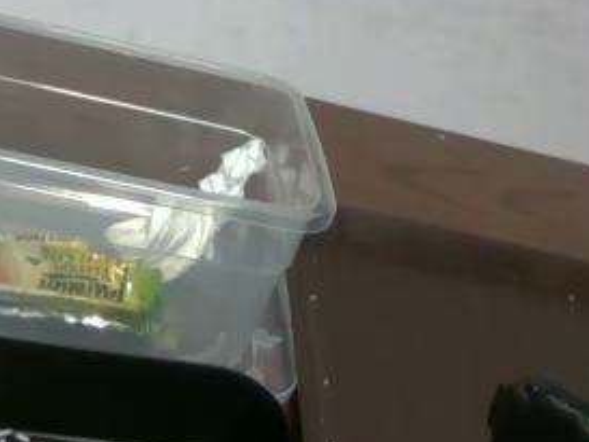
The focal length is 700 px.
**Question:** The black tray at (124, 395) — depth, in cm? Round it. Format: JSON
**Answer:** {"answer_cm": 27}

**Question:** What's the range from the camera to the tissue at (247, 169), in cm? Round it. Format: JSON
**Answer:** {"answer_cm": 37}

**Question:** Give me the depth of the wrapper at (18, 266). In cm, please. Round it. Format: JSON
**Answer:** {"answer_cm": 28}

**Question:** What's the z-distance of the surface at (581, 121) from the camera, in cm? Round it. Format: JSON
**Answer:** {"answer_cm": 66}

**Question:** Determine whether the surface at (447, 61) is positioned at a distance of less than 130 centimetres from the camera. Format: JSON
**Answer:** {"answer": true}

